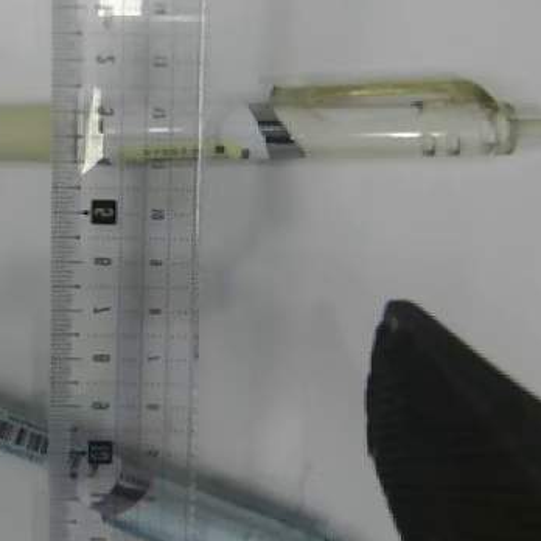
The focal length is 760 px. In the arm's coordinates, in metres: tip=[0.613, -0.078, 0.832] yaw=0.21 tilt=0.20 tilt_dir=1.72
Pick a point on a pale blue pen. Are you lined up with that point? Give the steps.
Pale blue pen: at (190, 523)
Going straight down, the gripper lands at: (165, 256)
Error right in the image: about 0.005 m
Error up in the image: about -0.059 m
Image right, in the arm's axes = (cos(yaw), sin(yaw)) = (cos(0.21), sin(0.21)) = (0.978, 0.208)
Image up, in the arm's axes = (-sin(yaw), cos(yaw)) = (-0.208, 0.978)
Move = error right * image right + error up * image up = 0.005 * (0.978, 0.208) + (-0.059) * (-0.208, 0.978) = (0.017, -0.057) m
Target = tip + move = (0.613, -0.078) + (0.017, -0.057) = (0.630, -0.135) m
Distance to move = sqrt(0.017^2 + (-0.057)^2) = 0.059 m
Lined up (within 0.02 m)? 0.059 >= 0.02, so no
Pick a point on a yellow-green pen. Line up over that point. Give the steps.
Yellow-green pen: at (190, 129)
Going straight down, the gripper lands at: (165, 256)
Error right in the image: about 0.005 m
Error up in the image: about 0.025 m
Image right, in the arm's axes = (cos(yaw), sin(yaw)) = (cos(0.21), sin(0.21)) = (0.978, 0.208)
Image up, in the arm's axes = (-sin(yaw), cos(yaw)) = (-0.208, 0.978)
Move = error right * image right + error up * image up = 0.005 * (0.978, 0.208) + 0.025 * (-0.208, 0.978) = (0.000, 0.025) m
Target = tip + move = (0.613, -0.078) + (0.000, 0.025) = (0.613, -0.053) m
Distance to move = sqrt(0.000^2 + 0.025^2) = 0.025 m
Already lined up (within 0.02 m)? 0.025 >= 0.02, so no
